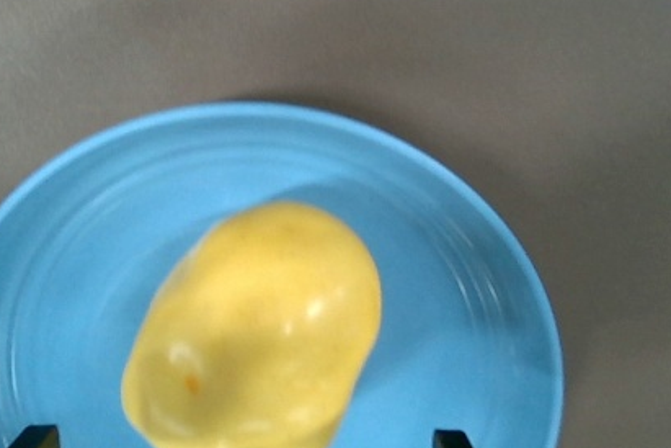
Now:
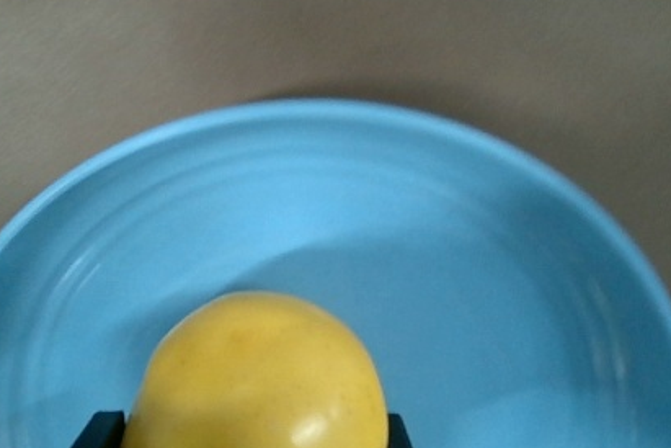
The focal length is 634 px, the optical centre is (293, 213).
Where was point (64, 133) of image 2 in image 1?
[57, 125]
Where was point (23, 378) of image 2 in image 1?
[18, 327]
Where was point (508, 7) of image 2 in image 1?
[416, 34]
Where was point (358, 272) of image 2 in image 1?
hidden
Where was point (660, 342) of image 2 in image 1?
[530, 301]
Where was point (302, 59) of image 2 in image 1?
[252, 71]
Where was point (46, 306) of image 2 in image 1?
[39, 266]
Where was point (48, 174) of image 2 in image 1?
[43, 158]
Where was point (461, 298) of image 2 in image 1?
[378, 266]
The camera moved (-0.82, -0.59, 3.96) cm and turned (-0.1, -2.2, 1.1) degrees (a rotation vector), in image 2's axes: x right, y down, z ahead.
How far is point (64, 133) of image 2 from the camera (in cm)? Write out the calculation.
In image 1: (57, 125)
Lens distortion: small
Corrected for the turn = (57, 125) rotated by (0.1, 2.2, -1.1) degrees = (83, 129)
Shift in x = 83 - 64 = 19 px
Pixels from centre = 83 - 293 = -210 px
Depth = (focal length * move right - pixels from centre * move ahead) / shift = (634 * (-0.82) - (-210) * 3.96) / 19 = (-519.88 - (-831.6)) / 19 = 311.72 / 19 = 16.4 cm
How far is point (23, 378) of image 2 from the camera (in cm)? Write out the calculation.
In image 1: (18, 327)
Lens distortion: small
Corrected for the turn = (18, 327) rotated by (0.1, 2.2, -1.1) degrees = (49, 329)
Shift in y = 329 - 378 = -49 px
Pixels from centre = 329 - 213 = 116 px
Depth = (focal length * move down - pixels from centre * move ahead) / shift = (634 * (-0.59) - 116 * 3.96) / (-49) = (-374.06 - 459.36) / (-49) = -833.42 / (-49) = 17.0 cm
